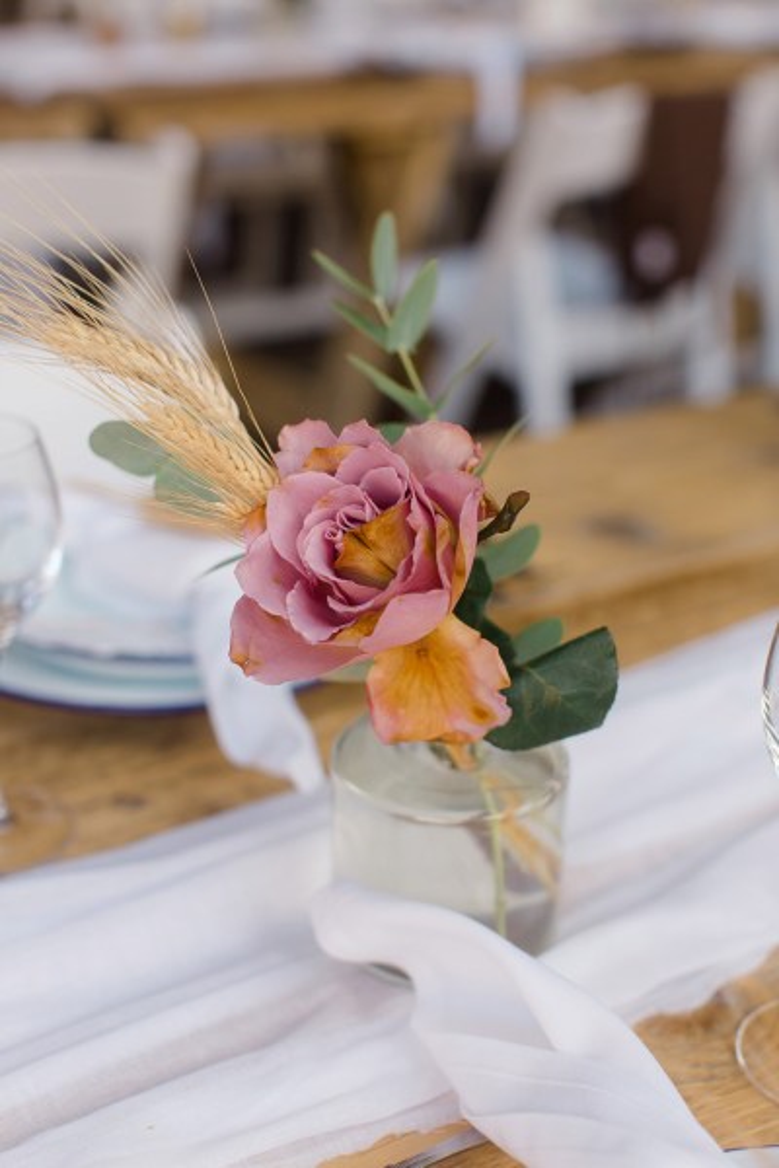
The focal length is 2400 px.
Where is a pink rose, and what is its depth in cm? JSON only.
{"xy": [363, 557], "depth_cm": 69.1}
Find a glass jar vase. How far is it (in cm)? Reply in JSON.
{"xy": [454, 828], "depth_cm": 77.8}
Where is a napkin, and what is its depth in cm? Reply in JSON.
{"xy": [187, 621], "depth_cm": 98.9}
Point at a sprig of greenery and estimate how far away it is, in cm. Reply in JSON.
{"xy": [536, 649], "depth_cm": 77.3}
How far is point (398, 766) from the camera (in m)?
0.80
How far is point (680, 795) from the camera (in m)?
0.90
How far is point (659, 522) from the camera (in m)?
1.20
